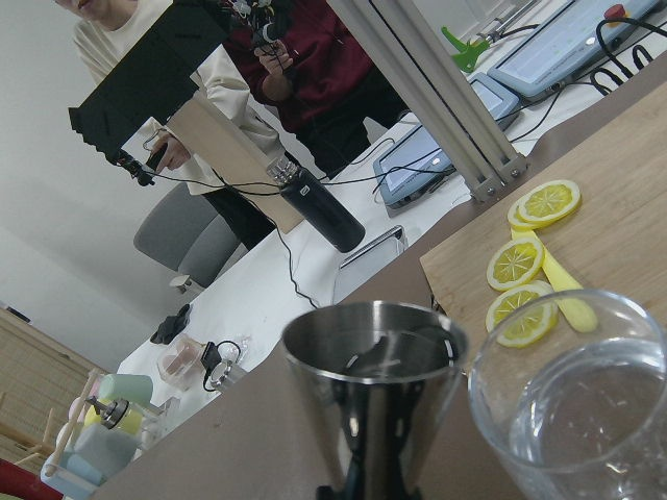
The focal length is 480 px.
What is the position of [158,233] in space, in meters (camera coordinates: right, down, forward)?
(-0.823, -0.089, 2.281)

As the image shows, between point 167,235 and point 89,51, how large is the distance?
0.896 m

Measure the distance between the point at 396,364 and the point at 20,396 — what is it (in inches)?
79.76

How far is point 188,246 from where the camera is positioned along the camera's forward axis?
2.366 m

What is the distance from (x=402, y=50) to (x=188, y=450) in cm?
58.4

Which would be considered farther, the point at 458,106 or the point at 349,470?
the point at 458,106

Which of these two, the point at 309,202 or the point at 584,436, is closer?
the point at 584,436

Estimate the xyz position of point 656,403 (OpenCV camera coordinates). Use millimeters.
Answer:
(106, 50, 158)

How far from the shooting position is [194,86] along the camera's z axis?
3.651 feet

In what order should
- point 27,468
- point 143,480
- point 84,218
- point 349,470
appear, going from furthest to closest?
point 84,218 > point 27,468 > point 143,480 > point 349,470

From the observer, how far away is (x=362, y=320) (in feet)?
0.687

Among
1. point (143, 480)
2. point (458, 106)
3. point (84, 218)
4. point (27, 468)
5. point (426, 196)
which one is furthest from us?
point (84, 218)

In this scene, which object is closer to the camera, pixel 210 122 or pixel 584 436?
pixel 584 436

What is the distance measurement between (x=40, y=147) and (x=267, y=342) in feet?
6.612

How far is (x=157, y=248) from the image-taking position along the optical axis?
2.270 m

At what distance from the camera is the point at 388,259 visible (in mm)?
782

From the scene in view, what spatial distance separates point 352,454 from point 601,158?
1.402 ft

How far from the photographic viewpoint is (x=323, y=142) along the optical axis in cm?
157.9

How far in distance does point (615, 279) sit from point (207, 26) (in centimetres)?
94.5

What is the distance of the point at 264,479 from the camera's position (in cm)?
52.4

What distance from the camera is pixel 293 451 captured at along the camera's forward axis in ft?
1.709

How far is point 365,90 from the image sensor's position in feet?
5.133

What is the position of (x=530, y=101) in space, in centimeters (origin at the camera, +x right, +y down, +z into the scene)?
(34.6, -26.6, 85.0)
